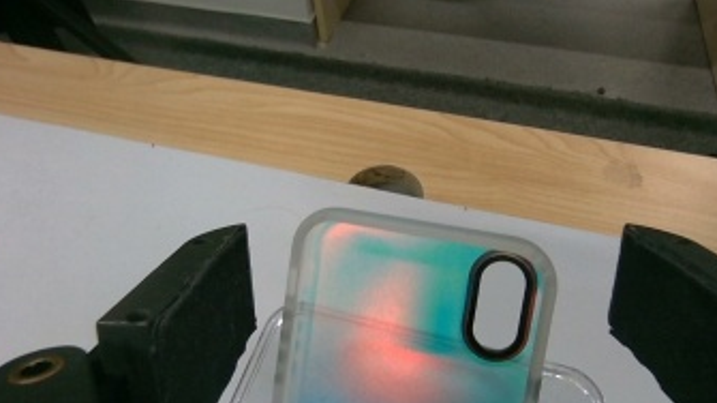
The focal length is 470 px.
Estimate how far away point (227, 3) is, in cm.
140.3
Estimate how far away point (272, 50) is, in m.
1.44
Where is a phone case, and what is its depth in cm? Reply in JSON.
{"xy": [405, 401], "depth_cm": 12.9}
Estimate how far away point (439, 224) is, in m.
0.25
